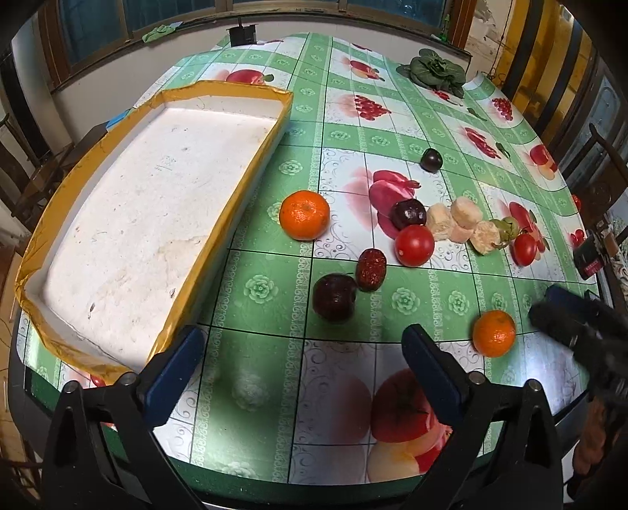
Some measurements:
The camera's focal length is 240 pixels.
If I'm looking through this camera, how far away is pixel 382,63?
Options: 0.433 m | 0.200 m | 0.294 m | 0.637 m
0.433 m
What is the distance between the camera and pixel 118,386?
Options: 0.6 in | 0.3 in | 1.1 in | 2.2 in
2.2 in
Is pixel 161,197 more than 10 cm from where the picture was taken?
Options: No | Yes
Yes
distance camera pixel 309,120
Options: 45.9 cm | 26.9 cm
26.9 cm
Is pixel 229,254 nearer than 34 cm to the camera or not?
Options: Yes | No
Yes
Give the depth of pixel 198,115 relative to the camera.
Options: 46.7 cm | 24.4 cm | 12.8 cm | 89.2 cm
24.4 cm
